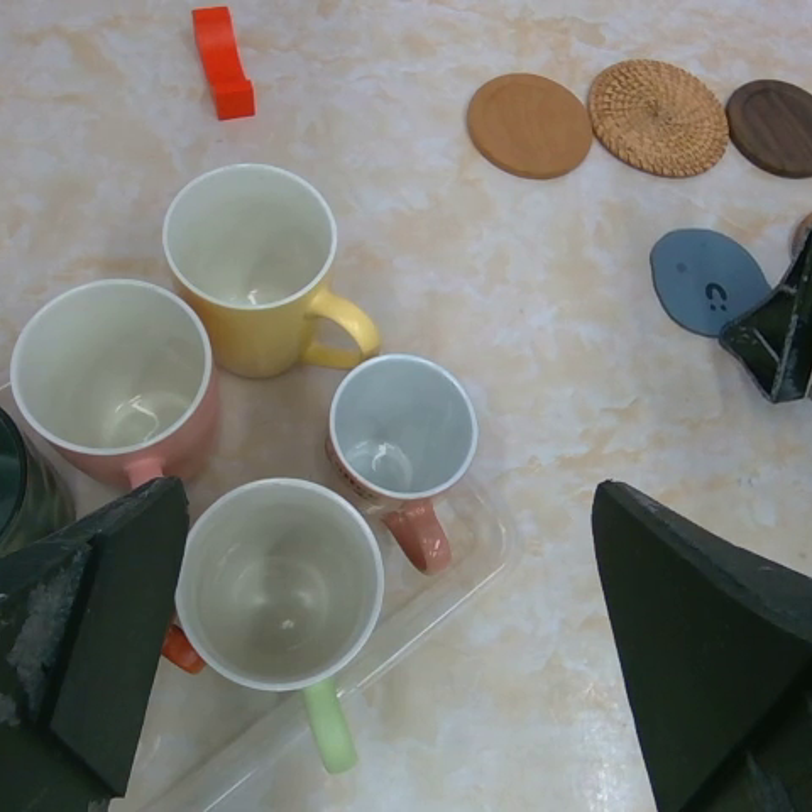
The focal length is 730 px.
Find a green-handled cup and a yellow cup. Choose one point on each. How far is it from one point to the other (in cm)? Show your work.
Green-handled cup: at (279, 582), depth ≈ 38.3 cm
Yellow cup: at (249, 227), depth ≈ 38.2 cm
Offset across the image ≈ 18.7 cm
Depth offset = 38.3 − 38.2 = 0.1 cm
Total distance = √(offset across the image² + depth offset²) = √(18.7² + 0.1²) = 18.7 cm
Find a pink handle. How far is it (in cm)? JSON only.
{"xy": [415, 525], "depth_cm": 33.4}
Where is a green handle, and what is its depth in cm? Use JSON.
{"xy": [320, 694], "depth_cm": 28.2}
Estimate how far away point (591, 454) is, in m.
0.433
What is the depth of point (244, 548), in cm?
35.3
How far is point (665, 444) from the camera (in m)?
0.441
